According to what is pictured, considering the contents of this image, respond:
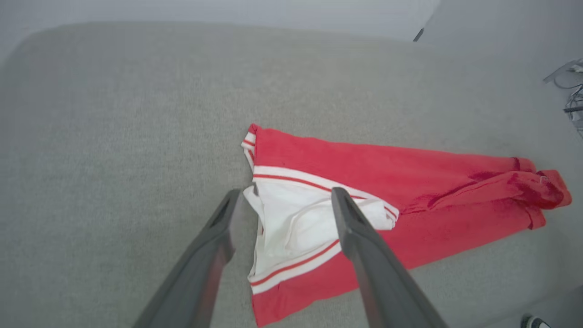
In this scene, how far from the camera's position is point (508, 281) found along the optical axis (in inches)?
11.31

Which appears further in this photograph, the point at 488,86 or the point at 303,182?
the point at 488,86

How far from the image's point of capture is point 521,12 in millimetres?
729

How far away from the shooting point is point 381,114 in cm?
32.8

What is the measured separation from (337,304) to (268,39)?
391 mm

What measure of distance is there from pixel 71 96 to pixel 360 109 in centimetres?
37.9

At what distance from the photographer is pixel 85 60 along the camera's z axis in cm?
28.8

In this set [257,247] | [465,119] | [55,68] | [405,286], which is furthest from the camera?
[465,119]

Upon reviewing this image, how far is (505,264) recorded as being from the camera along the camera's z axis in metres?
0.295

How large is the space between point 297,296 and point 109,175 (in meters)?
0.234

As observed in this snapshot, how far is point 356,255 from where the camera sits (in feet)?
0.246

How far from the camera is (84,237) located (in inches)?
8.16

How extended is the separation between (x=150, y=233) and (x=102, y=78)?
22.0 cm

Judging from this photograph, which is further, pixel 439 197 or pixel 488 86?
pixel 488 86

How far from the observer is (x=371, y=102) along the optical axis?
1.096ft

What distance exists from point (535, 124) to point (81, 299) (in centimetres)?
74.5

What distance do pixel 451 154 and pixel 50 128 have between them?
20.21 inches

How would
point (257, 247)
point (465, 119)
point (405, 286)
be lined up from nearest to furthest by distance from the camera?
point (405, 286) < point (257, 247) < point (465, 119)

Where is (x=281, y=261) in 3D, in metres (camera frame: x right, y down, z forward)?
(-0.011, 0.087, 0.220)

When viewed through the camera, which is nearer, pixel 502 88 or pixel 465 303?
pixel 465 303

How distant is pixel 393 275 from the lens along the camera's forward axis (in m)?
0.062

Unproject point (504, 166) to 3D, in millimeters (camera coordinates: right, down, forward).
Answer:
(317, -12, 319)

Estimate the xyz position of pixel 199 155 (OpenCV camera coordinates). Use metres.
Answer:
(-0.106, -0.021, 0.254)
